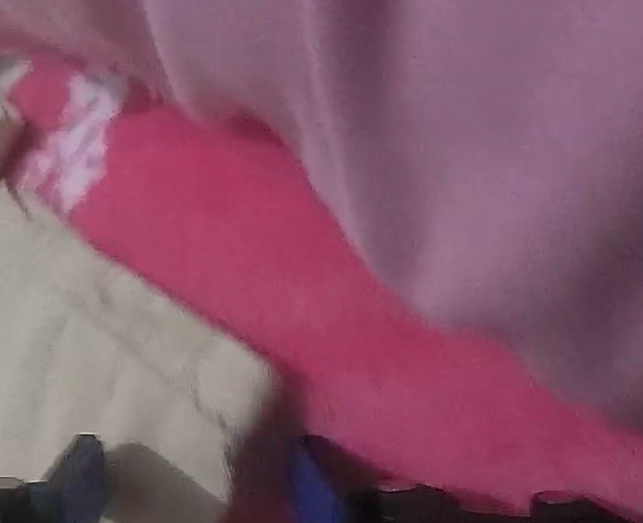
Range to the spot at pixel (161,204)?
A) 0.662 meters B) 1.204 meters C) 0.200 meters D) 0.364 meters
C)

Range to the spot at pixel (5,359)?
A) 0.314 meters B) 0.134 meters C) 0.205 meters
C)

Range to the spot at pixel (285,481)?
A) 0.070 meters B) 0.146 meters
B)

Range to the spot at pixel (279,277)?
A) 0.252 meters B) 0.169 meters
B)

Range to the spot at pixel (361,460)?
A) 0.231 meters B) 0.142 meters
B)

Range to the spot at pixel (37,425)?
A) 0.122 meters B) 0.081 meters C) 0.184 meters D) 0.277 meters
C)

